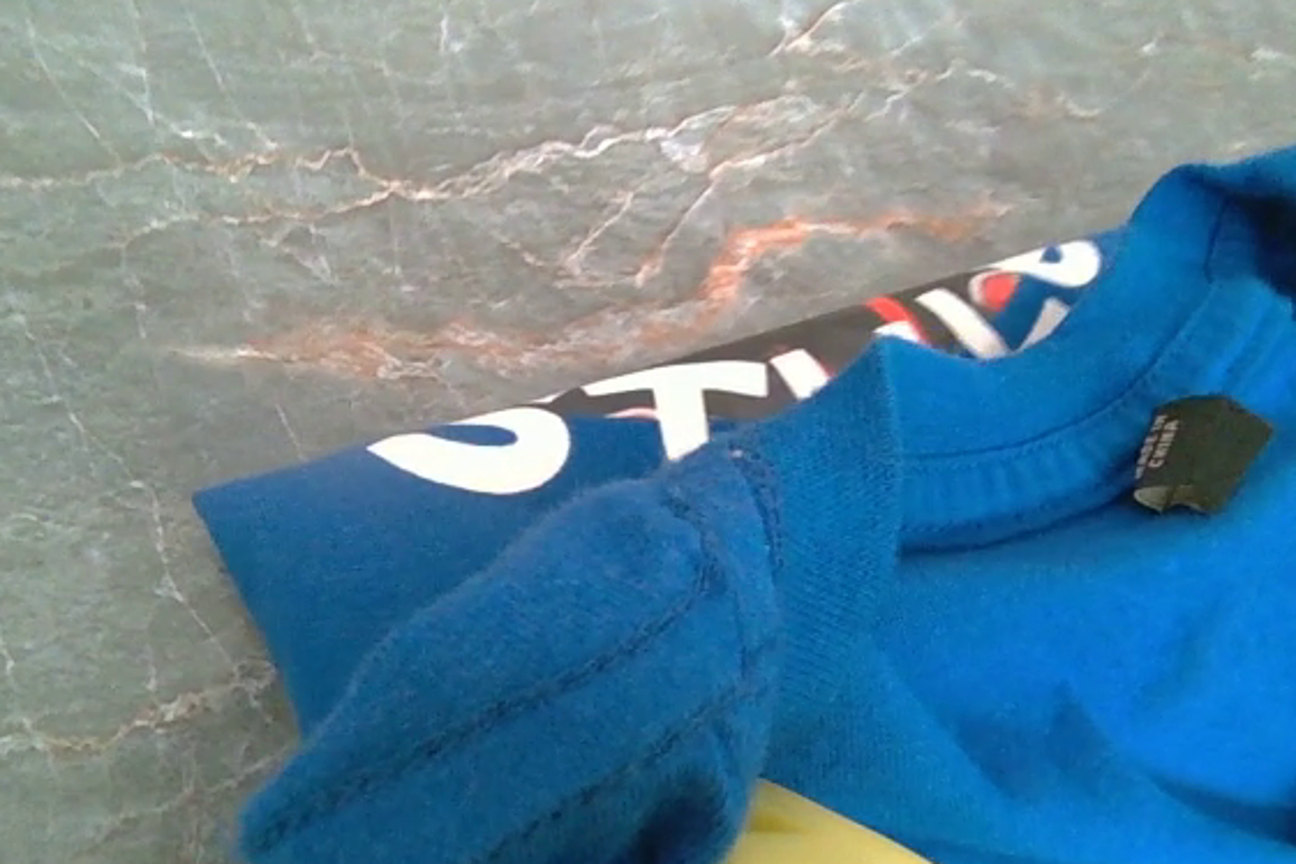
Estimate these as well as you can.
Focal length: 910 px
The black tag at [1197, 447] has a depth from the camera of 11.6 cm.
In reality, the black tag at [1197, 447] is 1.3 cm wide.
